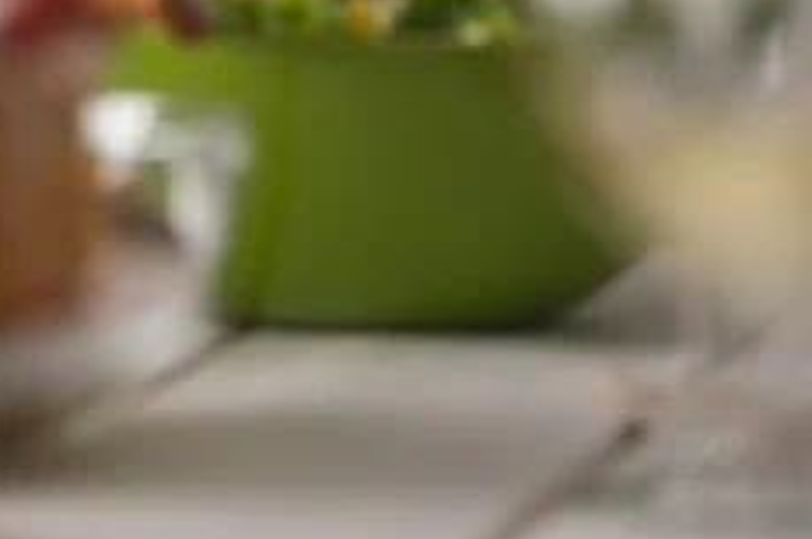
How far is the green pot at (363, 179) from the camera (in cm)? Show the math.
Edge pixels: (106, 74), (621, 263)
Actual size: about 15.2 cm
Apparent size = sqrt((621 - 106)^2 + (263 - 74)^2) = 549 px
Focal length: about 4880 px
Distance from the camera = focal length * actual size / apparent size = 4880 * 15.2 / 549 = 135.1 cm
